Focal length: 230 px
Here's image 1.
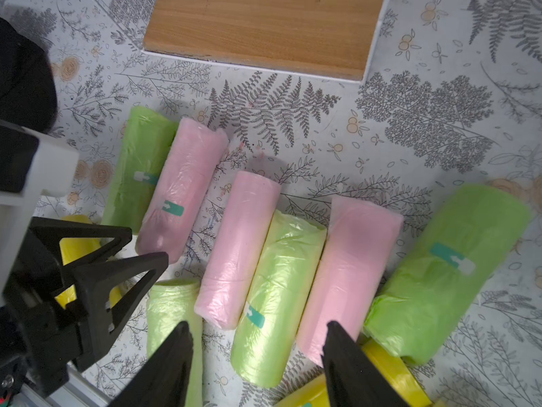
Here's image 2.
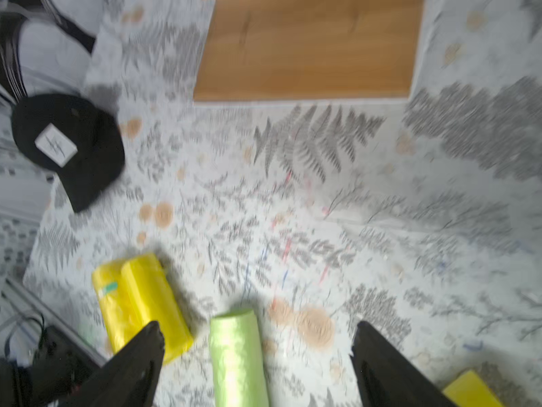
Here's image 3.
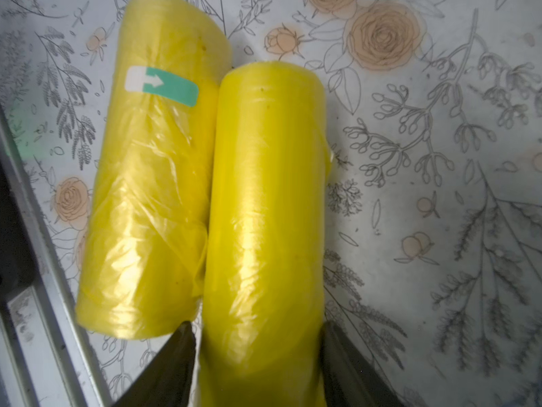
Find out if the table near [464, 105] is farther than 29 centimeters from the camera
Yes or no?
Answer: no
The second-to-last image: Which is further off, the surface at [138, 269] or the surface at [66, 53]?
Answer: the surface at [66, 53]
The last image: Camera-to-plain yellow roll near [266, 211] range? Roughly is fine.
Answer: about 8 centimeters
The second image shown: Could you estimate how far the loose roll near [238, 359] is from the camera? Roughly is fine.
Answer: about 23 centimeters
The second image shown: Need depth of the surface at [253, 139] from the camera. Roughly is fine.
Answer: about 31 centimeters
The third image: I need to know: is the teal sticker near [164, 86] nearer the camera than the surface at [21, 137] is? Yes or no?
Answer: yes
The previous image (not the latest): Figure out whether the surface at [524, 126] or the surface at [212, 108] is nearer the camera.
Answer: the surface at [524, 126]
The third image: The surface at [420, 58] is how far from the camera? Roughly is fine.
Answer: about 13 centimeters
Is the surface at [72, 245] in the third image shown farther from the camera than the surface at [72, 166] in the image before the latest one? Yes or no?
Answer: no
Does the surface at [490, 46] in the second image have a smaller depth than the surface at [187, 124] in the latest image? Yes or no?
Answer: no
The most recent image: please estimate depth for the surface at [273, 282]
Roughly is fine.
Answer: about 8 centimeters
